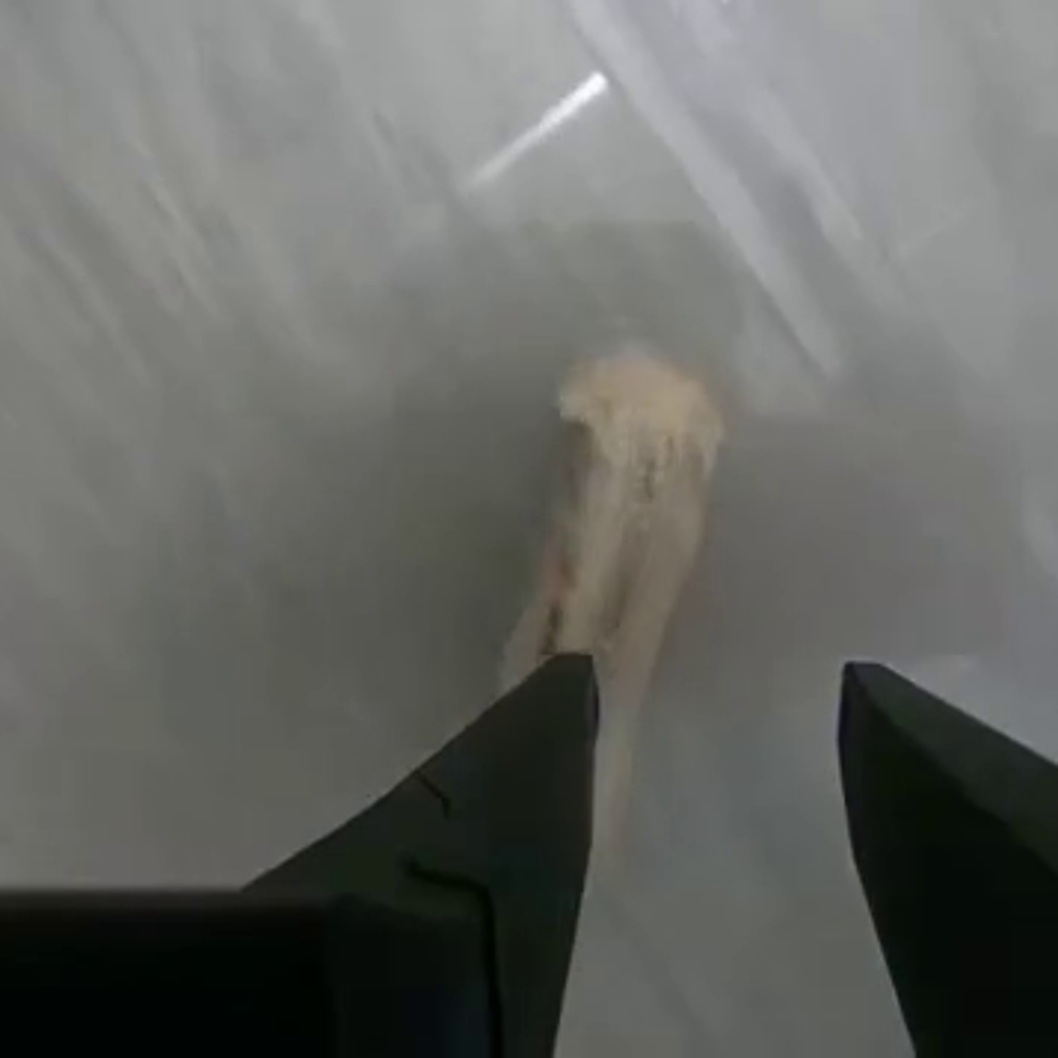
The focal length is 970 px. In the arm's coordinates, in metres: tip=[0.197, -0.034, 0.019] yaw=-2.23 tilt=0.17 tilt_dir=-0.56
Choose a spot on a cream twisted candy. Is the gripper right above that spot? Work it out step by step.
Cream twisted candy: pixel (629, 511)
Spot straight below the gripper: (715, 625)
Offset right in the image ≈ -0.011 m
Offset up in the image ≈ 0.018 m
Image right, in the arm's axes = (cos(yaw), sin(yaw)) = (cos(-2.23), sin(-2.23)) = (-0.612, -0.790)
Image up, in the arm's axes = (-sin(yaw), cos(yaw)) = (0.790, -0.612)
Move = offset right * image right + offset up * image up = -0.011 * (-0.612, -0.790) + 0.018 * (0.790, -0.612) = (0.021, -0.002) m
Goal = tip + move = (0.197, -0.034) + (0.021, -0.002) = (0.218, -0.036) m
Length of the move = sqrt(0.021^2 + (-0.002)^2) = 0.021 m
Lined up (within 0.02 m)? 0.021 >= 0.02, so no
